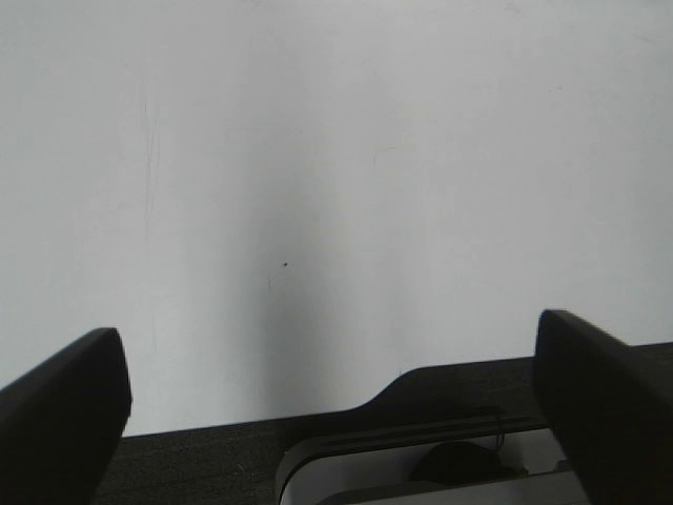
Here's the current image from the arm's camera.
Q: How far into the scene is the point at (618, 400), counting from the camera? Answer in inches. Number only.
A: 3.6
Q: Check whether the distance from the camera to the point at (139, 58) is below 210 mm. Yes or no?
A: no
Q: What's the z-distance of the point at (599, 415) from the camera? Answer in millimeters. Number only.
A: 97
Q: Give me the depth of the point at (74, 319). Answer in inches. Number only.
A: 14.0
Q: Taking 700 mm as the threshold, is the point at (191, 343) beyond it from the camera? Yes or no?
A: no
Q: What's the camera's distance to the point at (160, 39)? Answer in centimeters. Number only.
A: 39.5
